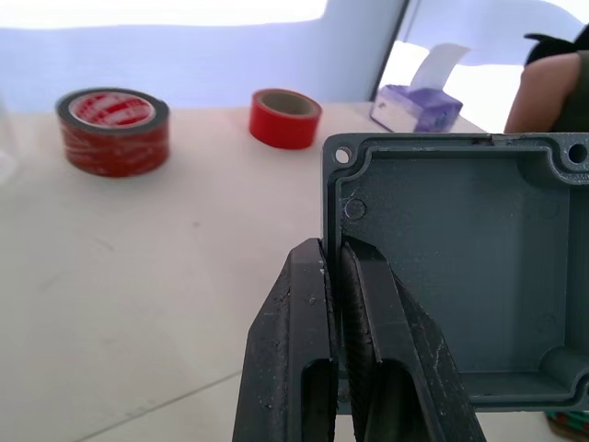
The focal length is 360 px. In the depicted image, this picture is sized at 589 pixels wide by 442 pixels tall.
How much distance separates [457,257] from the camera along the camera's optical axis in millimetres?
104

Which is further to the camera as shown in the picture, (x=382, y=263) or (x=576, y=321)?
(x=576, y=321)

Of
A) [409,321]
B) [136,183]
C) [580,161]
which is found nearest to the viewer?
[409,321]

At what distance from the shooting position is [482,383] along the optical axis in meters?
0.101

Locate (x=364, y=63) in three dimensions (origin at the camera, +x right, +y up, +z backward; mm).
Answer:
(171, 381, -875)

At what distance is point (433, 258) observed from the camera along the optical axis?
0.339 feet

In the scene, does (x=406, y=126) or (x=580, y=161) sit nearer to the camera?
(x=580, y=161)

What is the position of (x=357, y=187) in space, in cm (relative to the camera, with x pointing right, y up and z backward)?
(1.8, 0.9, -10.1)

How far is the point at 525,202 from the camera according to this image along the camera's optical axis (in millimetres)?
105

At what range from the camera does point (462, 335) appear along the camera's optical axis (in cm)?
10.5

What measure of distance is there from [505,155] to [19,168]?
435 millimetres

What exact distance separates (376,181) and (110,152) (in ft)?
1.079

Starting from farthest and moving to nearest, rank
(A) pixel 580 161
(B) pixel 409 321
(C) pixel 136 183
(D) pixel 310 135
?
(D) pixel 310 135
(C) pixel 136 183
(A) pixel 580 161
(B) pixel 409 321

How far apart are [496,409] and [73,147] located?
0.400 meters

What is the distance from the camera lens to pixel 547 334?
0.349 ft

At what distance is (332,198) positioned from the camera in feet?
0.300

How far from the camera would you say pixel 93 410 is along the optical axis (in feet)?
0.698

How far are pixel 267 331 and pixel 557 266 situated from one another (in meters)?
0.094

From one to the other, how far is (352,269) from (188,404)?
0.651ft

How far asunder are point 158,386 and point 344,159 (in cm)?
21.0

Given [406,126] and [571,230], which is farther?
[406,126]

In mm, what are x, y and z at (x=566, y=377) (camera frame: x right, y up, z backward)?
(75, -43, -98)

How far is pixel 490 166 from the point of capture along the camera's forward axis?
0.338 feet
